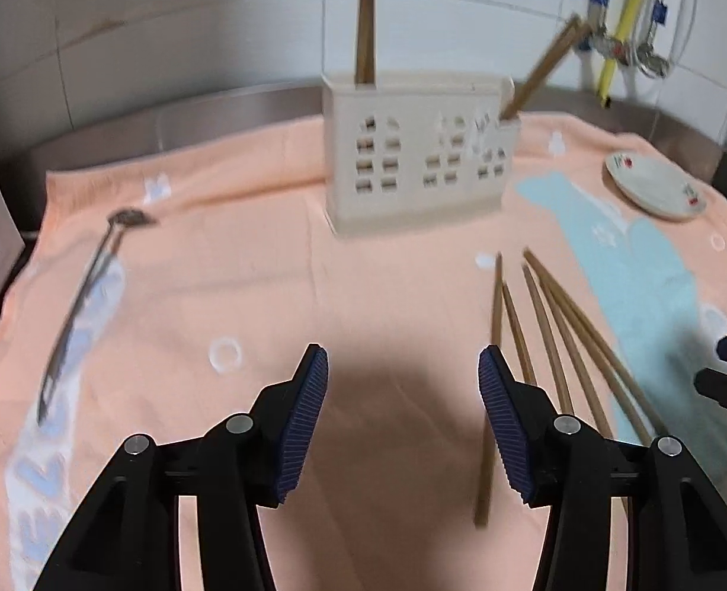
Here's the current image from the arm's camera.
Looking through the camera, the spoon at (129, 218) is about 317 mm away.
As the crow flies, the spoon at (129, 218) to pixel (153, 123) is 111 mm.
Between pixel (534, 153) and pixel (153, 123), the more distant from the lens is pixel (534, 153).
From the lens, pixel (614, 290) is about 291 mm away.
